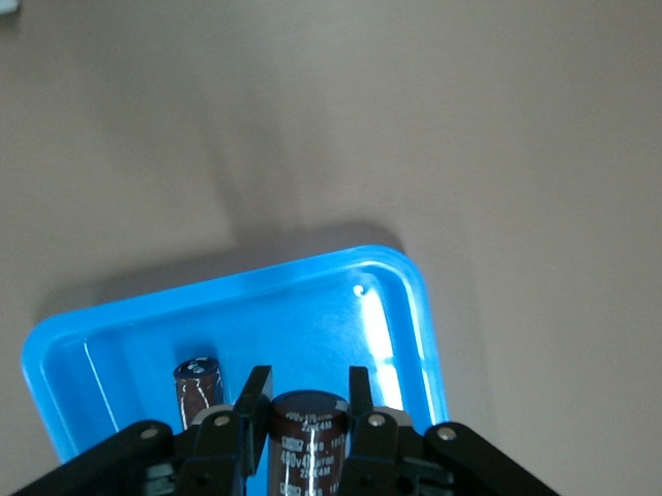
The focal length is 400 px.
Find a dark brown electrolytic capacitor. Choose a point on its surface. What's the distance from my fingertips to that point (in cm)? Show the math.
Where the fingertips would meet: pixel (309, 403), depth ≈ 16.4 cm
Dark brown electrolytic capacitor: pixel (306, 419), depth ≈ 12.8 cm
Forward = object depth - fingertip depth = 12.8 - 16.4 = -3.6 cm
Right of the fingertips ≈ 0.1 cm
Down from the fingertips ≈ -0.9 cm
Straight-line distance = √(forward² + right² + down²) = √((-3.6)² + 0.1² + (-0.9)²) = 3.7 cm
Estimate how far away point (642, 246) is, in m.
0.29
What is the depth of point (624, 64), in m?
0.26
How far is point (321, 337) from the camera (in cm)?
29.0
